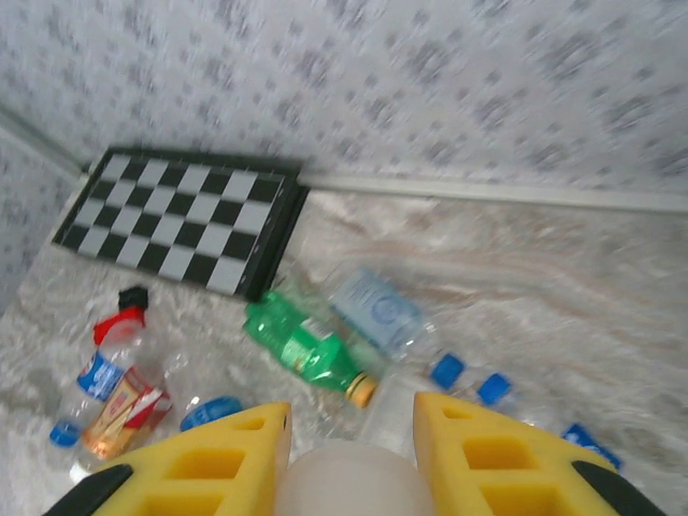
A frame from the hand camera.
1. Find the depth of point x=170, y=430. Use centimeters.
48.3 cm.
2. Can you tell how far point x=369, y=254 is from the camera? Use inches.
19.8 in.
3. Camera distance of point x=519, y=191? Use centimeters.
48.3 cm.
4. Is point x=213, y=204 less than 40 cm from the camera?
No.
